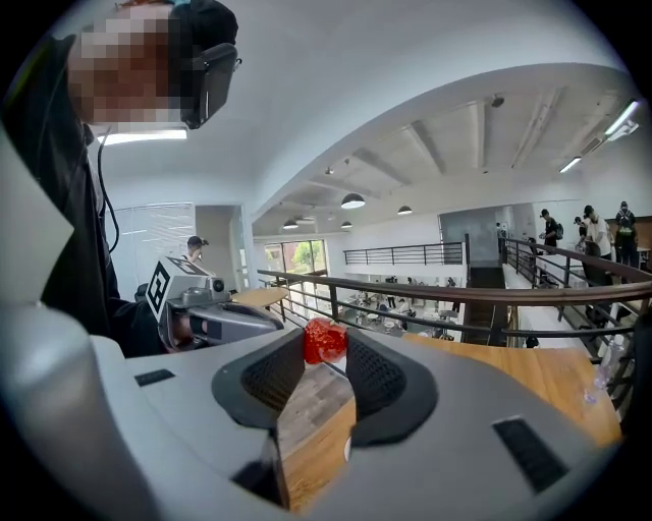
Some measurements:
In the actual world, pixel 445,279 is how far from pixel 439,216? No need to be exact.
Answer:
Around 211 cm
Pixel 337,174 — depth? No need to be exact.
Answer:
Around 354 cm
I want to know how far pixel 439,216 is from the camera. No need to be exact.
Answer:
Around 414 cm
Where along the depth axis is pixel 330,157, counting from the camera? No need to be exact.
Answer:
Around 108 cm
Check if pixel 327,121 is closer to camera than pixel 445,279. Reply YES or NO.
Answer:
YES
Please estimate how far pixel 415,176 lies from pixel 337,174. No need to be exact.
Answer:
Around 244 cm
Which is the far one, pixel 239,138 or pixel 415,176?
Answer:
Pixel 415,176
